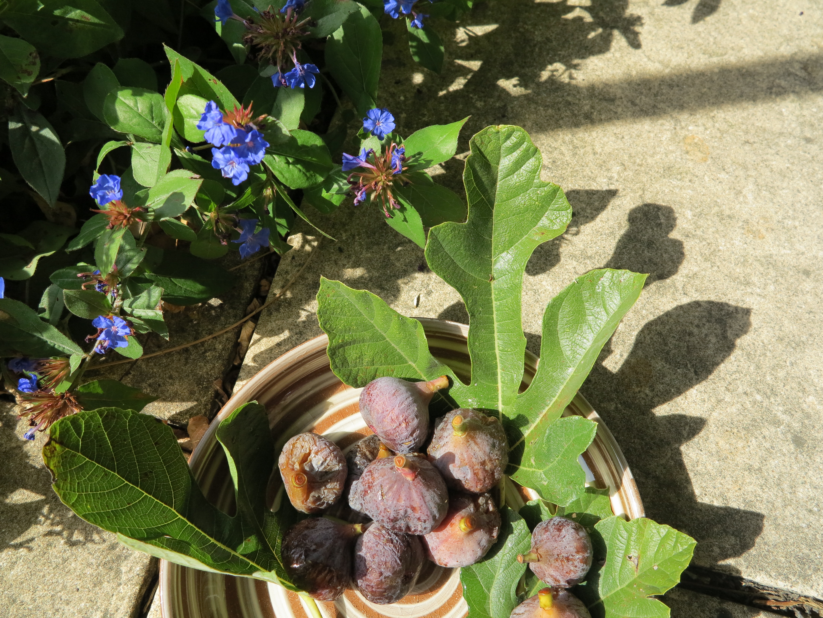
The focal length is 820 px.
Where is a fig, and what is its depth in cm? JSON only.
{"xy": [402, 494], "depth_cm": 39.0}
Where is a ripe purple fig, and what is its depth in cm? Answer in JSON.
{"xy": [399, 410], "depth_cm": 40.6}
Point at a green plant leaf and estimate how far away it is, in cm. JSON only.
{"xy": [497, 254], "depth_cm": 43.4}
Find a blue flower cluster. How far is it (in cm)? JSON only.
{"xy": [231, 144], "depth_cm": 39.8}
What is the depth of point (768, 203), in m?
0.570
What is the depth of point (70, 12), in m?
0.435
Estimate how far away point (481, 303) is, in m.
0.436
